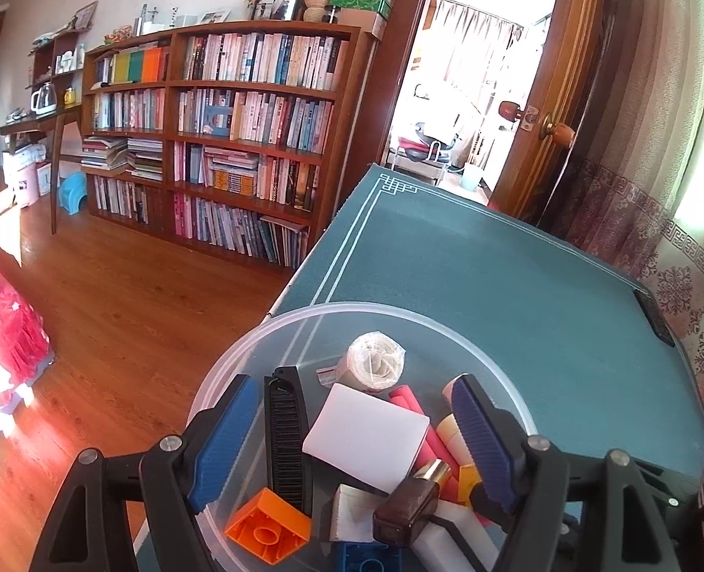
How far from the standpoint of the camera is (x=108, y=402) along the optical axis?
73.6cm

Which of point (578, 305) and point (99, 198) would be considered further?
point (99, 198)

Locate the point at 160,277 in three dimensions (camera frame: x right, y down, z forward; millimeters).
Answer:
(-871, -47, 1244)

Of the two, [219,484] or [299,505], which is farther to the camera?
[299,505]

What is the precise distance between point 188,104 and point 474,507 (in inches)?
60.90

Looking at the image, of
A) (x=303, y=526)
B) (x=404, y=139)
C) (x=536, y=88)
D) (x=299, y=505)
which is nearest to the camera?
(x=303, y=526)

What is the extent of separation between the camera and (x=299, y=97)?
1.02 meters

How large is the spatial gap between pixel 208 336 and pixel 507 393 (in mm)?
1087

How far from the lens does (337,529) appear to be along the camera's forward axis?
113 millimetres

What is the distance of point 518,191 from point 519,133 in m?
0.16

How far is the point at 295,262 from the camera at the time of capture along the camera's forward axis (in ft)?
4.69

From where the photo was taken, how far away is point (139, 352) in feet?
3.02

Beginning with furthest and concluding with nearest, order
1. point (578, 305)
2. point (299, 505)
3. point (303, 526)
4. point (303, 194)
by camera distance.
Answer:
point (303, 194) → point (578, 305) → point (299, 505) → point (303, 526)

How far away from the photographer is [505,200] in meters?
0.61

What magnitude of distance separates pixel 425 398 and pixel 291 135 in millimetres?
1151

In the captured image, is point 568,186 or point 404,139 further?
point 404,139

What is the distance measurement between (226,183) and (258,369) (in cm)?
129.0

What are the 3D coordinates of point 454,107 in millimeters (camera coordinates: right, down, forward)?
(1367, -2408, 3589)

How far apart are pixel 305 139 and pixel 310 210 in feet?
0.98

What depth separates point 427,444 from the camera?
173mm

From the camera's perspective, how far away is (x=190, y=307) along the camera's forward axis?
1.16 metres

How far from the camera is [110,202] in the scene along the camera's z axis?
56.82 inches

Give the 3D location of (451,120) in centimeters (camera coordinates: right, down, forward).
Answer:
(127.4, -215.4, 352.4)
